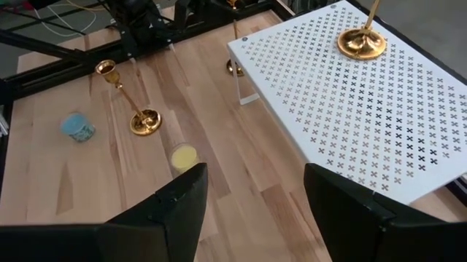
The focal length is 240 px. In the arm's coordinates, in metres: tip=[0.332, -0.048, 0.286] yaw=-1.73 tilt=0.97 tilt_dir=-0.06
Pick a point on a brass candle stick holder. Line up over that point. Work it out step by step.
Brass candle stick holder: at (147, 120)
Going straight down, the gripper lands at: (270, 256)
Offset right in the image ≈ -0.242 m
Offset up in the image ≈ 0.258 m
Image right, in the arm's axes = (cos(yaw), sin(yaw)) = (cos(-1.73), sin(-1.73)) = (-0.159, -0.987)
Image up, in the arm's axes = (-sin(yaw), cos(yaw)) = (0.987, -0.159)
Move = offset right × image right + offset up × image up = -0.242 × (-0.159, -0.987) + 0.258 × (0.987, -0.159) = (0.293, 0.198) m
Target = tip + move = (0.332, -0.048) + (0.293, 0.198) = (0.625, 0.150) m
Distance to move = √(0.293² + 0.198²) = 0.354 m
Lined up already (within 0.02 m)? 0.354 ≥ 0.02, so no
